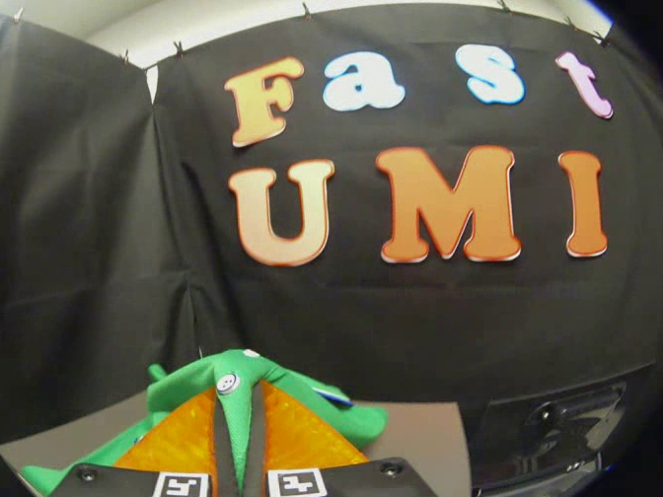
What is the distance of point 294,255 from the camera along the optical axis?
0.88 meters

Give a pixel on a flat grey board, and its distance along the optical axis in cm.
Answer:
(428, 441), 29.1 cm

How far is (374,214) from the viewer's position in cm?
82.1

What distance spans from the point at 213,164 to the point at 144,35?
3.656 feet

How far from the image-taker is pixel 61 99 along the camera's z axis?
0.52 m

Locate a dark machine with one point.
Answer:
[548, 436]

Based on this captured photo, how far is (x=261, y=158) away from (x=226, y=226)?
26.2 centimetres

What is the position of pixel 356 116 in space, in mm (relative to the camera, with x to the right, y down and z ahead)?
(92, -415, 820)

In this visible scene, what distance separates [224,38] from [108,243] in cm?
95.1

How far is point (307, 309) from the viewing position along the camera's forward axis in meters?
0.90

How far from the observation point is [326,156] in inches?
33.18

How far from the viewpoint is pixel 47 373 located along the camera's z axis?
451 millimetres

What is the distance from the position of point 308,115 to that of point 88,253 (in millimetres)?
742

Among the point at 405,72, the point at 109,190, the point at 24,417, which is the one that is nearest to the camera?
the point at 24,417

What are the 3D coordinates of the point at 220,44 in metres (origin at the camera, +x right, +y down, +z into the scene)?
(-0.339, -0.877, 0.893)

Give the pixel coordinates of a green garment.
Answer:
(251, 381)

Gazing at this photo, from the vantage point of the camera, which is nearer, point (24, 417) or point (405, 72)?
point (24, 417)

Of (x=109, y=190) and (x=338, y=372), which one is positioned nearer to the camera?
(x=109, y=190)

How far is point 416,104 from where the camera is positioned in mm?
784

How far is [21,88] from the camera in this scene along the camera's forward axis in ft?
1.24
